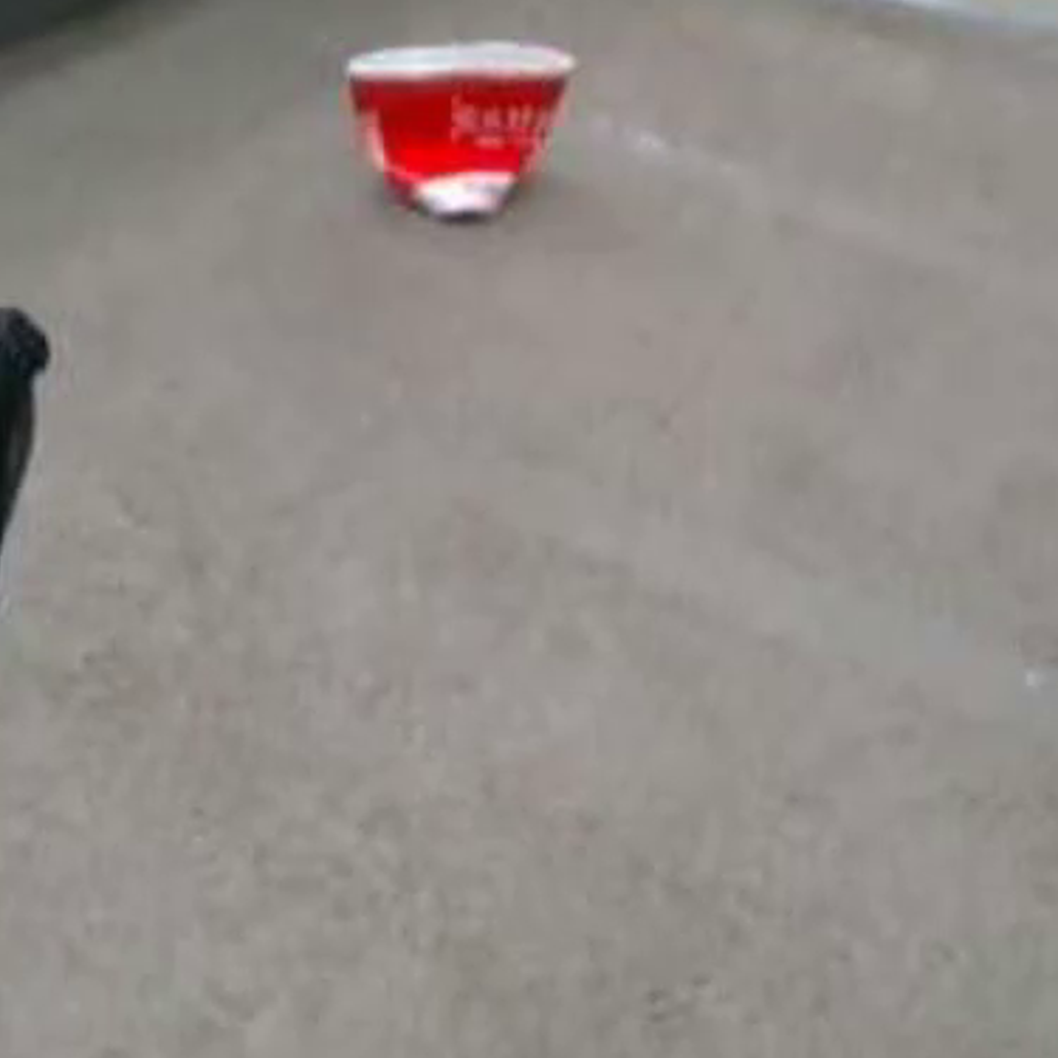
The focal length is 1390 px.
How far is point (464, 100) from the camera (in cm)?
95.4
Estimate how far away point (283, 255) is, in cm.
92.2
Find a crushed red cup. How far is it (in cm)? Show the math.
Pixel: (458, 119)
Endpoints: (359, 131), (548, 131)
Size in the image = 548 - 359 = 189 px
Actual size ~ 13.3 cm
Depth = focal length * actual size / size in the image = 1390 * 13.3 / 189 = 97.8 cm
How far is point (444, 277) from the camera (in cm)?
91.0
